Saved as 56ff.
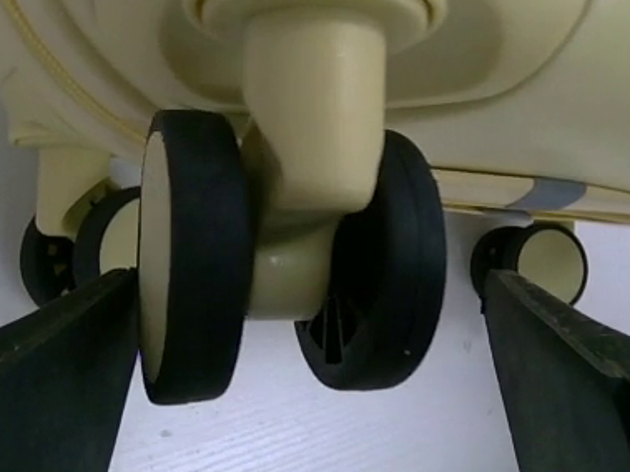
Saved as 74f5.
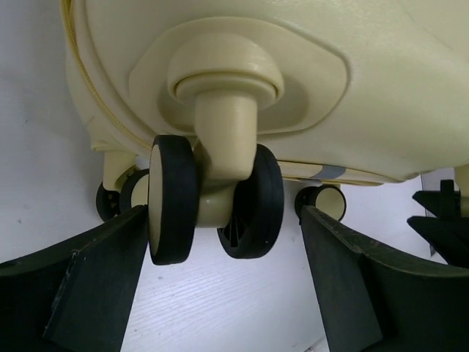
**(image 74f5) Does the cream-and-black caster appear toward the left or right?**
right

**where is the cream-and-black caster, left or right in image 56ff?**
right

